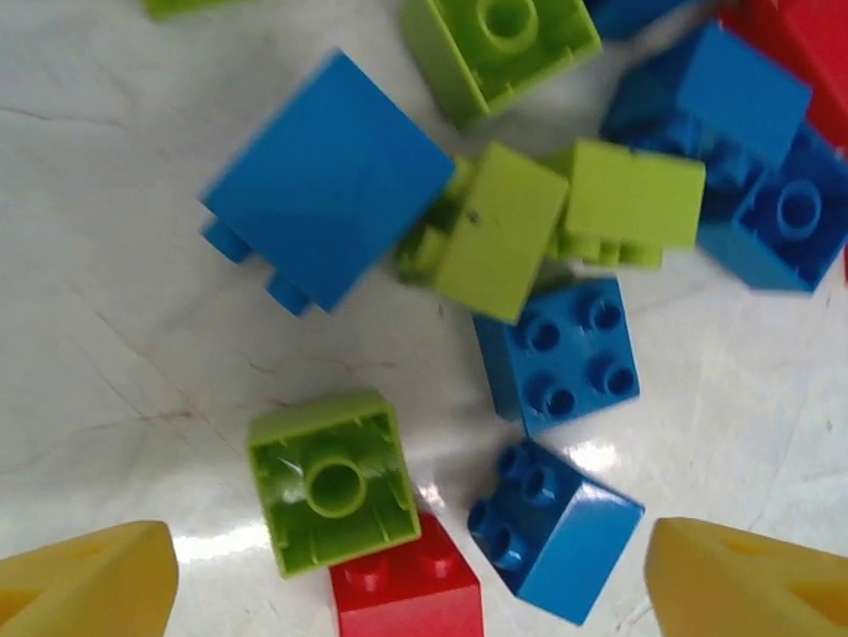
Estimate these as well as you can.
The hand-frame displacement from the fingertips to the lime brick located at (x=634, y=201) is five centimetres right, four centimetres up and five centimetres forward.
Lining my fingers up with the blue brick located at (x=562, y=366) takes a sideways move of four centimetres right.
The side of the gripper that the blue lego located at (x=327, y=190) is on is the left.
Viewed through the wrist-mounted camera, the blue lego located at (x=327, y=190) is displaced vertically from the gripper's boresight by five centimetres up.
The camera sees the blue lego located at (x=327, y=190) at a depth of eleven centimetres.
